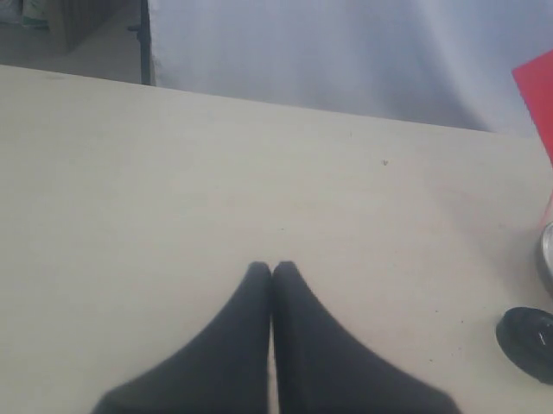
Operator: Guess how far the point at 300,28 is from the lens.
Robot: 73.6 cm
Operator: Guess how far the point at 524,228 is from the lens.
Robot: 48.8 cm
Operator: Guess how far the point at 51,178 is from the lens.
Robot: 43.8 cm
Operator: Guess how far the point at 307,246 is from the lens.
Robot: 41.1 cm
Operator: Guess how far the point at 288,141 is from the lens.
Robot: 57.9 cm
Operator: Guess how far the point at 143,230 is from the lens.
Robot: 39.4 cm
